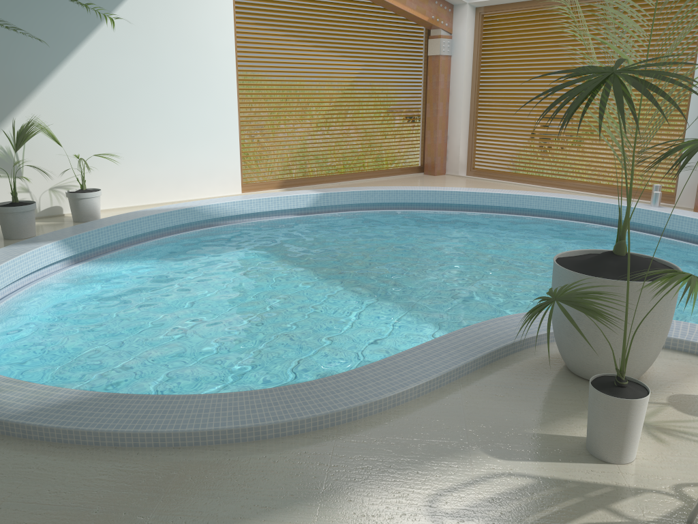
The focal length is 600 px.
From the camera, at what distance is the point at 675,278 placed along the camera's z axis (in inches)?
98.5

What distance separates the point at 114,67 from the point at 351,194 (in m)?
3.74

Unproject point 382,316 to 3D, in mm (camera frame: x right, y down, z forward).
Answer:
(278, 461, 5081)

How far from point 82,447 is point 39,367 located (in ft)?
5.43

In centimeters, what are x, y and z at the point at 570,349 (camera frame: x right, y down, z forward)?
(123, 49, 337)

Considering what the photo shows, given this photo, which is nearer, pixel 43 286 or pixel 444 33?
pixel 43 286

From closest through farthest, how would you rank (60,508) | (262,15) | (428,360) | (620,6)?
(60,508) → (620,6) → (428,360) → (262,15)

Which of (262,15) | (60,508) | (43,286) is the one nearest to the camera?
(60,508)

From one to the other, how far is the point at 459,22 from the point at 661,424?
9.44 m

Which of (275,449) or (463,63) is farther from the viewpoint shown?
(463,63)

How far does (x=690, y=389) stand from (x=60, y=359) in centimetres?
402

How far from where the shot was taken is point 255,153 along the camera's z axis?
1679 cm

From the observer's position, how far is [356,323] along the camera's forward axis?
4.94 metres

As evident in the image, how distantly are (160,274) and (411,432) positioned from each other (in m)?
4.08

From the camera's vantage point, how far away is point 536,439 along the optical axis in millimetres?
2838

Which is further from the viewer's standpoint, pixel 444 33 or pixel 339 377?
pixel 444 33

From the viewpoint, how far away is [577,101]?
2052 millimetres

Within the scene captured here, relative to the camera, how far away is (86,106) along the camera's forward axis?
7.72 metres

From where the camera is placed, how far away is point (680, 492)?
2.46 metres

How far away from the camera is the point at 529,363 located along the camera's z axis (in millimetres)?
3628

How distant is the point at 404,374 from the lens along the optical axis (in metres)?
3.30

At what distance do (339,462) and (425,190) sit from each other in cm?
720

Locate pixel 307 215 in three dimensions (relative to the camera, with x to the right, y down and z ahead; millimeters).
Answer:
(-635, -708, 9162)
